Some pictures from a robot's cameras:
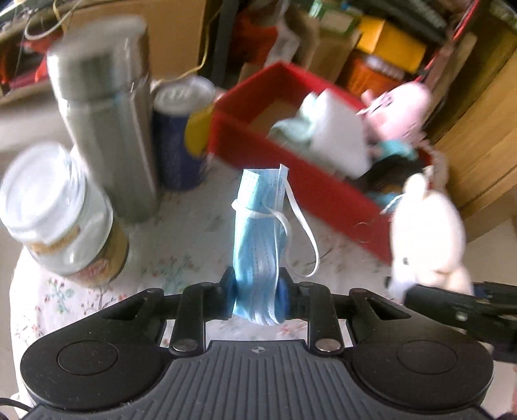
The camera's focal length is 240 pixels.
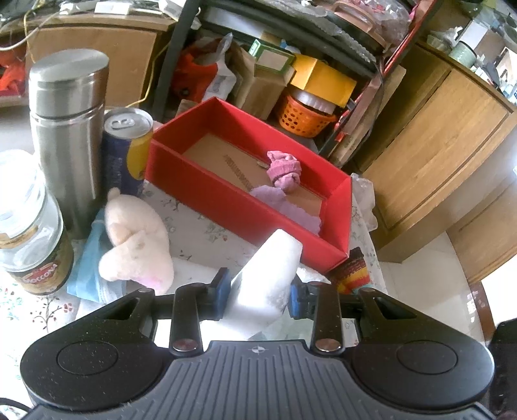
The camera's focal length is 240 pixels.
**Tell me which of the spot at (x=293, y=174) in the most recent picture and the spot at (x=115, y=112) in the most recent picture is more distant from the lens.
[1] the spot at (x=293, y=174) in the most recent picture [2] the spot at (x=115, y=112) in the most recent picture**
[1] the spot at (x=293, y=174) in the most recent picture

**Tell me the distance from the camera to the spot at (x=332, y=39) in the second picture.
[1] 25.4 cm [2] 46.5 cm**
[2] 46.5 cm

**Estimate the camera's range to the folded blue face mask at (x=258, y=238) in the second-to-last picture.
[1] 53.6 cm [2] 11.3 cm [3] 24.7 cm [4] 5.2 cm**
[2] 11.3 cm

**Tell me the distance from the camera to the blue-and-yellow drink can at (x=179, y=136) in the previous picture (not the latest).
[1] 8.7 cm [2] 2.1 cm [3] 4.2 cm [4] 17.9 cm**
[4] 17.9 cm

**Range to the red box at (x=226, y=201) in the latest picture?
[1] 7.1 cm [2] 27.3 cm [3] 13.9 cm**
[2] 27.3 cm

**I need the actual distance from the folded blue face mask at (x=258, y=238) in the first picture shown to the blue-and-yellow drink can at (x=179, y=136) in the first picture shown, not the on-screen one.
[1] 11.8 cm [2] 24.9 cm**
[1] 11.8 cm

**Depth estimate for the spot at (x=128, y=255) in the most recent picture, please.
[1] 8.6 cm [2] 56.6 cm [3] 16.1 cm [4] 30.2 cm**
[3] 16.1 cm

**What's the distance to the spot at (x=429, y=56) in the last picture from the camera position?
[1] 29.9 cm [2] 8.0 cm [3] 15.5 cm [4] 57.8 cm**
[4] 57.8 cm

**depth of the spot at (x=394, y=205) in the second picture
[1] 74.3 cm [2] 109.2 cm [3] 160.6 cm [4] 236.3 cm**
[1] 74.3 cm

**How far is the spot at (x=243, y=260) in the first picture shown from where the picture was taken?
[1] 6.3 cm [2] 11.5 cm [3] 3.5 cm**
[2] 11.5 cm

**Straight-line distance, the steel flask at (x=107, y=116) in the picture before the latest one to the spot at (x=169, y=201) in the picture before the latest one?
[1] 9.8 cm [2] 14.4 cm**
[2] 14.4 cm

